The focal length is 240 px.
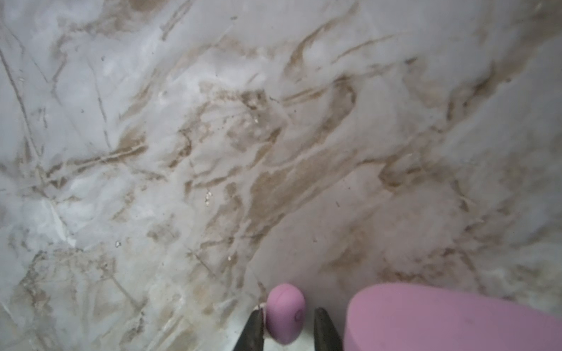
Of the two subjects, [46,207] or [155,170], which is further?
[46,207]

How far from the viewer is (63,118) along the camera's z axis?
0.448ft

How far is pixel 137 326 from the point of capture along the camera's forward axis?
0.13m

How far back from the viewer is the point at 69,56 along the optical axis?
0.13 m

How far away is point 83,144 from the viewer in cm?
13.3

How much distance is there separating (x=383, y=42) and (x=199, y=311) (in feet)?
0.44

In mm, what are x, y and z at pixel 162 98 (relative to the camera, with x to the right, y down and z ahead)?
(-55, -33, 114)

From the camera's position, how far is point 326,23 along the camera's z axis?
0.291 ft

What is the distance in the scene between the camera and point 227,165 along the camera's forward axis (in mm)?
106

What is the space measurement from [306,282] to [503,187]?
7.6 cm

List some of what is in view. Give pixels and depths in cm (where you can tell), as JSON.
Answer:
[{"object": "pink charging case", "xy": [469, 344]}, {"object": "small pink earbud", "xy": [285, 313], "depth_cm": 8.9}]

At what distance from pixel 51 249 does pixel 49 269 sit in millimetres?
13

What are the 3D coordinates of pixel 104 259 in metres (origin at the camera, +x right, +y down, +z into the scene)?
(-0.099, 0.044, 0.135)

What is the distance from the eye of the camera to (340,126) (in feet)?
0.29

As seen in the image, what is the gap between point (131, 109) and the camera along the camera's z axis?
12.1 centimetres

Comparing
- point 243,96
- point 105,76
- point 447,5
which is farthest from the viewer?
point 105,76

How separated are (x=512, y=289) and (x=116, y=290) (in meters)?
0.18

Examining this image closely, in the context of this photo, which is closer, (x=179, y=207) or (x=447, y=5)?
(x=447, y=5)
